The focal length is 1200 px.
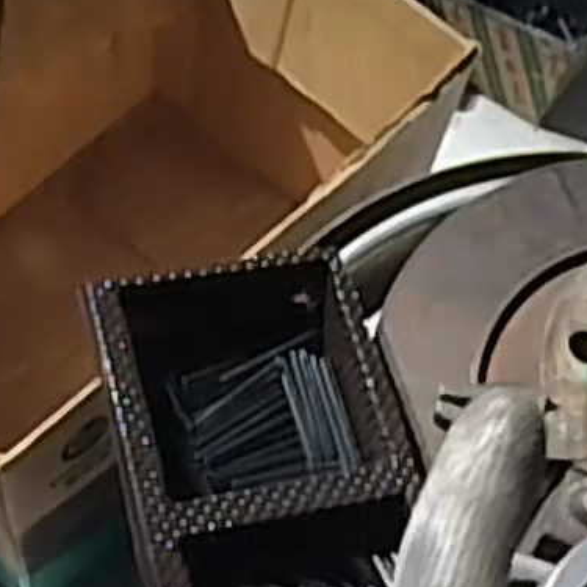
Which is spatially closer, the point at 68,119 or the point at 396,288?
the point at 396,288

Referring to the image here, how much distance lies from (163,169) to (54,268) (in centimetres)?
12.9

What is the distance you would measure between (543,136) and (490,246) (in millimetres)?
495

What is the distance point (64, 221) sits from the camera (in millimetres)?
934

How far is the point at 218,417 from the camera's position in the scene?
1.663 ft

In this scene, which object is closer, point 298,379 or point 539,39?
point 298,379

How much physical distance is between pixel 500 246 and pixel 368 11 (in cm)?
25.3

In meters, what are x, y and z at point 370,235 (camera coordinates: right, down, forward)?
(0.036, -0.027, 0.567)

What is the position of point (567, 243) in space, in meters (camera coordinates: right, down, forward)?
(0.128, -0.023, 0.573)

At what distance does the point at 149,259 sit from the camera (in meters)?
0.935

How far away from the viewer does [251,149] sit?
96.9 centimetres

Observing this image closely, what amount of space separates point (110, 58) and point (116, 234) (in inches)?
6.07

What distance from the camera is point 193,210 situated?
957mm

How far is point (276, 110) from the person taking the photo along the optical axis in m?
0.919

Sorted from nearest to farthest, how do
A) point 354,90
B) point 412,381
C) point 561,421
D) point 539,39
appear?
point 561,421
point 412,381
point 354,90
point 539,39

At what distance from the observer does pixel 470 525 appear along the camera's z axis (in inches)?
8.10

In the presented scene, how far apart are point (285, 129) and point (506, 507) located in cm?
73.6

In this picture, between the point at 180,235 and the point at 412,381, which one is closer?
the point at 412,381

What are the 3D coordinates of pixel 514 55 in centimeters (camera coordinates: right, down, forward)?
(17.9, -19.4, 99.4)

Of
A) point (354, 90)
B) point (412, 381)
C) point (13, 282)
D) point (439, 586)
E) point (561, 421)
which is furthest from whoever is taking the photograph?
point (13, 282)

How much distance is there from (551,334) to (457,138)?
1.792 feet

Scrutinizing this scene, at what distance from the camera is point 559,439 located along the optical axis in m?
0.468

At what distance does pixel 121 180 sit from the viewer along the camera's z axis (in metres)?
0.961
